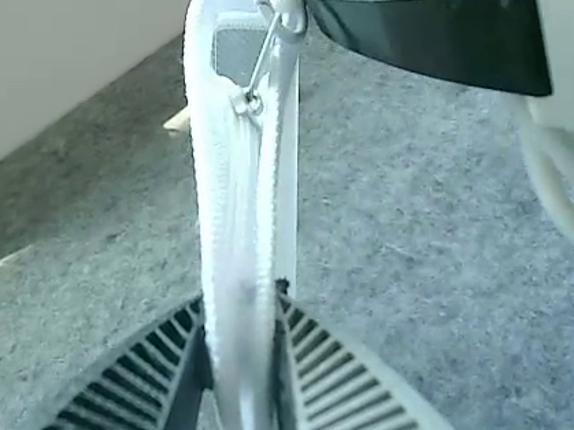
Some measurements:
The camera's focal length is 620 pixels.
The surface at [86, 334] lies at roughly 33.5 centimeters from the camera.
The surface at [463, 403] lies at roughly 27.3 centimeters from the camera.
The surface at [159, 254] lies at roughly 35.8 centimeters from the camera.
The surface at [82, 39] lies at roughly 48.4 centimeters from the camera.
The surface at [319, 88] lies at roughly 41.6 centimeters from the camera.
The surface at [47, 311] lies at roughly 35.1 centimeters from the camera.
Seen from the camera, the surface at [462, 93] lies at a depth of 38.5 centimeters.
